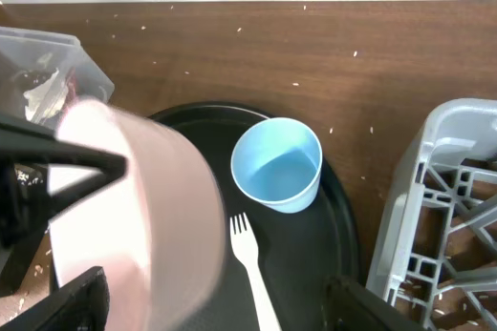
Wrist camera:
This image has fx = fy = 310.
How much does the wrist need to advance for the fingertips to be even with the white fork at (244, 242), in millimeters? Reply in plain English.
The gripper's remaining advance to be level with the white fork at (244, 242) is 190 millimeters.

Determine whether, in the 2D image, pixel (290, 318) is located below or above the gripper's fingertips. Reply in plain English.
In the 2D image, pixel (290, 318) is below the gripper's fingertips.

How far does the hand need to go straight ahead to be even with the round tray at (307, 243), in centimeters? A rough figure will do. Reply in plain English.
The round tray at (307, 243) lies ahead of the gripper tips, along the gripper axis, by 18 centimeters.

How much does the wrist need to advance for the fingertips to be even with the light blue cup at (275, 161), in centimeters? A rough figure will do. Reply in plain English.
The remaining forward travel before the fingers are even with the light blue cup at (275, 161) is 22 centimeters.

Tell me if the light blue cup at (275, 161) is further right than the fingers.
Yes.

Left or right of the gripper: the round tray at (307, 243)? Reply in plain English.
In this image, the round tray at (307, 243) sits on the gripper's right.

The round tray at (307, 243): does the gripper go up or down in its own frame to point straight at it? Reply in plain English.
For pointing at the round tray at (307, 243), the required vertical shift in the gripper frame is down.

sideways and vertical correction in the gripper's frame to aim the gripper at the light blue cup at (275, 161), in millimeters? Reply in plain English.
The sideways and vertical offset from the gripper's axis to the light blue cup at (275, 161) is 64 millimeters right and 50 millimeters down.

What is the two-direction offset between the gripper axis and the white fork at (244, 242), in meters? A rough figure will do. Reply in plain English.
Aligning the claw with the white fork at (244, 242) in the gripper's own frame takes 0.03 meters right and 0.13 meters down.

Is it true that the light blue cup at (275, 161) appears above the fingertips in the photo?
Yes.

